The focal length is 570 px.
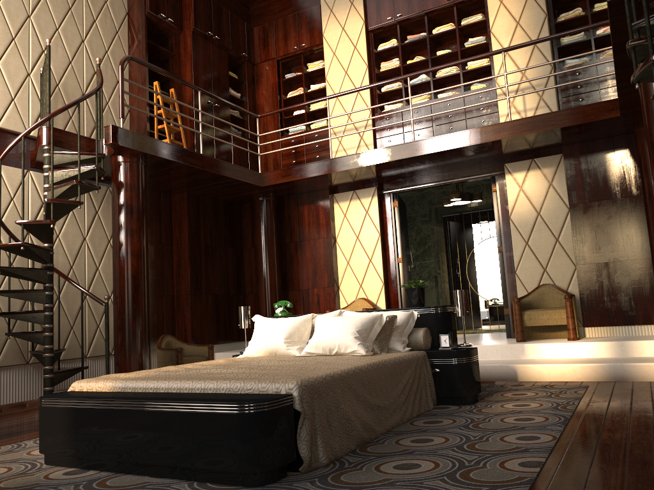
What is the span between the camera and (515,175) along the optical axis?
6.02 metres

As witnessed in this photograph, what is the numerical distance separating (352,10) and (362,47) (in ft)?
1.74

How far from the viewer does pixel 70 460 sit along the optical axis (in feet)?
8.72

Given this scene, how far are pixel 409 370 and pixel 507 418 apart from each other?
61 cm

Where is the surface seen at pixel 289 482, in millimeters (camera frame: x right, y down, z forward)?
(-146, 924, 2206)

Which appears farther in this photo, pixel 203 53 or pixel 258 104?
pixel 258 104

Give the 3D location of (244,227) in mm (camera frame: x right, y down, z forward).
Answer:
(-1109, -236, 7596)

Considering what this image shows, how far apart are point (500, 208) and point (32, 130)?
4603mm

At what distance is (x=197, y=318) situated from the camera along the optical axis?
6.65 m

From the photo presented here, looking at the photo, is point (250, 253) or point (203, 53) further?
point (250, 253)

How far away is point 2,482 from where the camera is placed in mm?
2474

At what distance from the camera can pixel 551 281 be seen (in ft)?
18.9

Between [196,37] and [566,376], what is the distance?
18.2ft

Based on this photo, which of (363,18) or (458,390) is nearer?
(458,390)

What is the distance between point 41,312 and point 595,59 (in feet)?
19.0

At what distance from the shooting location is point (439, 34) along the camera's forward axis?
22.1ft

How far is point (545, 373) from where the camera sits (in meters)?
4.61

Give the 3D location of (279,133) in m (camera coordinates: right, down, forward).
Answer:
(-0.64, -1.50, 7.61)

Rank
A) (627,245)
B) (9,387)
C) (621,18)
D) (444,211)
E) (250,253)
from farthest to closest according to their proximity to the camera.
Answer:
(444,211) → (250,253) → (627,245) → (9,387) → (621,18)

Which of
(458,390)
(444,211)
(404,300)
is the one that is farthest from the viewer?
(444,211)

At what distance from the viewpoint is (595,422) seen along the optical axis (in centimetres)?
298

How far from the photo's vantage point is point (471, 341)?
19.9 feet

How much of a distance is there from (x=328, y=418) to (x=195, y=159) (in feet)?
12.6
